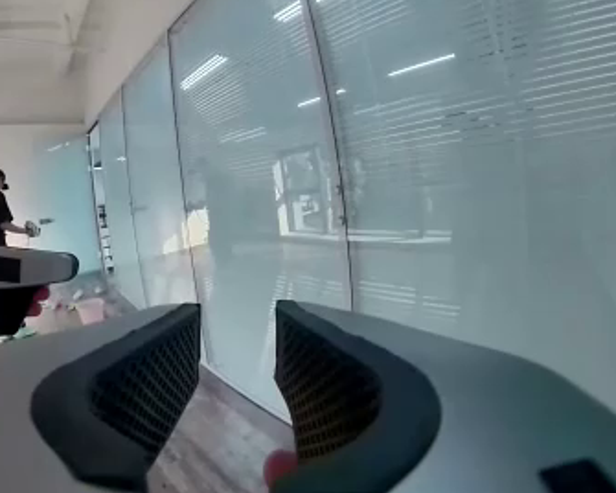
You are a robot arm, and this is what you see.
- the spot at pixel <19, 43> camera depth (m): 1.70
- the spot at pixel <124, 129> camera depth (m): 2.17
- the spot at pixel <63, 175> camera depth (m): 3.04
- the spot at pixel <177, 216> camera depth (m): 1.77
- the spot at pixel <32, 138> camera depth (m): 2.57
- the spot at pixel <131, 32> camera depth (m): 1.68
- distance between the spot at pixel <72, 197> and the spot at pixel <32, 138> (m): 1.12
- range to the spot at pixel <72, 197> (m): 3.20
